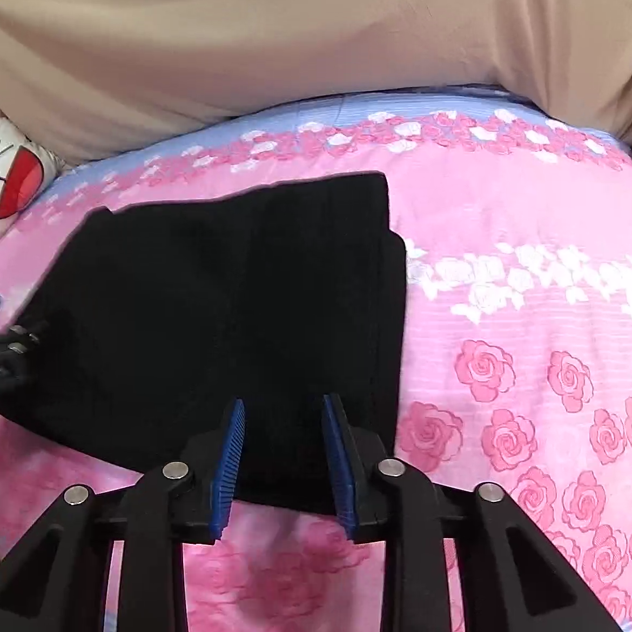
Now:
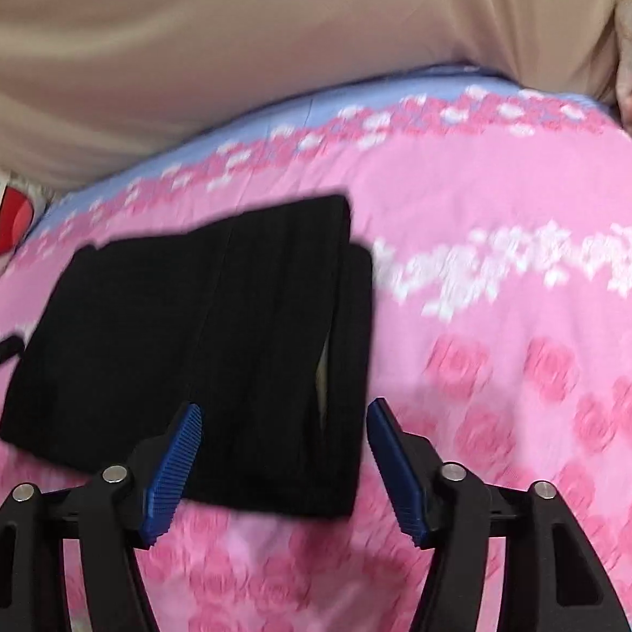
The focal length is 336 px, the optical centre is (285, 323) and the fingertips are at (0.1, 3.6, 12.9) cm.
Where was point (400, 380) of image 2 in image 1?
[430, 375]
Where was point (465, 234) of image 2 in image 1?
[493, 246]
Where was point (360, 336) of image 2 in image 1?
[396, 326]
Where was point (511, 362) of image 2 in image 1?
[534, 370]
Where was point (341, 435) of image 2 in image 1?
[380, 424]
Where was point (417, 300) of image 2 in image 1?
[446, 300]
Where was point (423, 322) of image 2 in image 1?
[452, 321]
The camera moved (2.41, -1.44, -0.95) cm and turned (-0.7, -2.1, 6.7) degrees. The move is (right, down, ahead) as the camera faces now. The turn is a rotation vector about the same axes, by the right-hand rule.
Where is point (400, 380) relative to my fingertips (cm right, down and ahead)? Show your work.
Match in image 1: (430, 375)
Lens distortion: too large to triangulate
Estimated depth ≈ 18.1 cm
Right of the camera ≈ 6.6 cm
Down from the camera ≈ 3.2 cm
Offset = (right, down, depth) - fingertips = (6.6, 3.2, 18.1) - (0.1, 3.6, 12.9) = (6.5, -0.4, 5.2) cm
Between the fingers? no
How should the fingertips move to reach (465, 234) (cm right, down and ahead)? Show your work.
Match in image 1: (493, 246)
Lens distortion: too large to triangulate
Estimated depth ≈ 22.4 cm
Right of the camera ≈ 13.9 cm
Down from the camera ≈ -6.8 cm
Offset = (right, down, depth) - fingertips = (13.9, -6.8, 22.4) - (0.1, 3.6, 12.9) = (13.8, -10.4, 9.5) cm
Between the fingers? no
